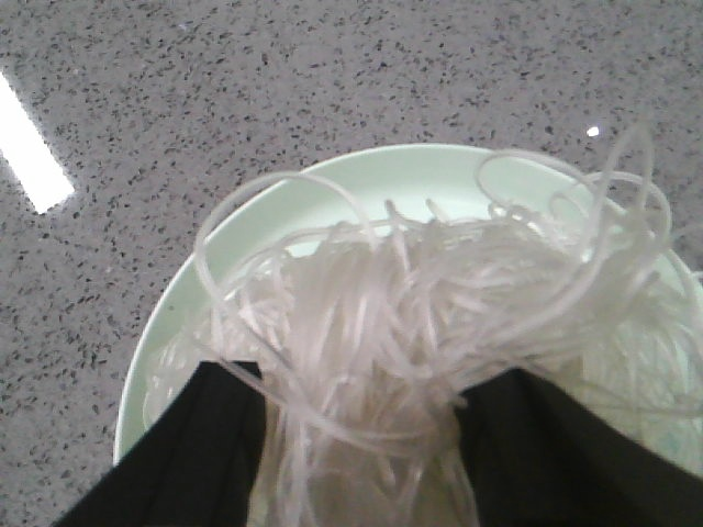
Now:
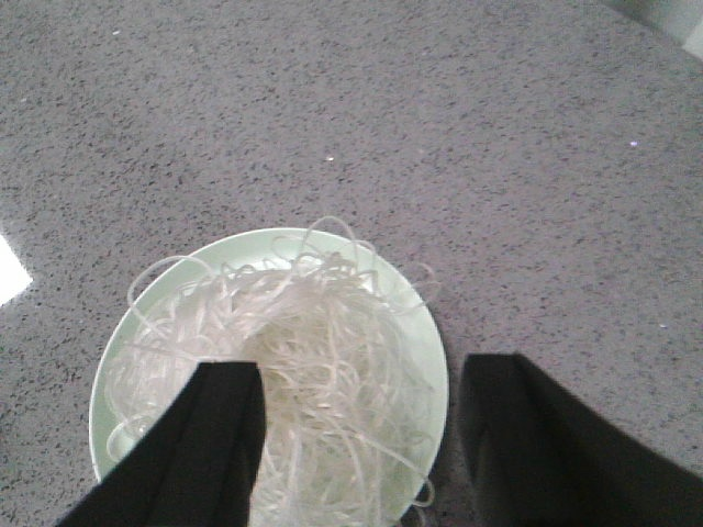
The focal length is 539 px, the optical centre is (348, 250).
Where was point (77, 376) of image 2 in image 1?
[99, 359]
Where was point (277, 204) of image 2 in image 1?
[419, 107]
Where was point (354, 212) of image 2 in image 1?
[550, 129]
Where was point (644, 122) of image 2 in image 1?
out of view
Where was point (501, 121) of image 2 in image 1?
out of view
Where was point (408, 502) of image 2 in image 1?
out of view
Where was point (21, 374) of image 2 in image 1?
[13, 347]
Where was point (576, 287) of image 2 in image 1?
out of view
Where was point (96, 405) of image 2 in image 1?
[127, 423]
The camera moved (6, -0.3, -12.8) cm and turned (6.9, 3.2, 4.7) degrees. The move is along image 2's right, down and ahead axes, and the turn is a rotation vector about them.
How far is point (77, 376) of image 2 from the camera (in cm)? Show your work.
Same point in image 1: (99, 359)
Lens distortion: small
Corrected for the turn = (99, 359) rotated by (-6.9, -3.2, -4.7) degrees = (65, 456)
Parallax in y = 456 - 376 = 80 px
Pixels from centre = 456 - 250 = 206 px
Depth = (focal length * move down - pixels from centre * move ahead) / parallax = (539 * (-0.3) - 206 * (-12.8)) / 80 = (-161.7 - (-2636.8)) / 80 = 2475.1 / 80 = 30.9 cm
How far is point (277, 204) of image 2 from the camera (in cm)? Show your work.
Same point in image 1: (419, 107)
Lens distortion: small
Corrected for the turn = (419, 107) rotated by (-6.9, -3.2, -4.7) degrees = (378, 171)
Parallax in x = 378 - 277 = 101 px
Pixels from centre = 378 - 348 = 30 px
Depth = (focal length * move right - pixels from centre * move ahead) / parallax = (539 * 6 - 30 * (-12.8)) / 101 = (3234 - (-384)) / 101 = 3618 / 101 = 35.8 cm
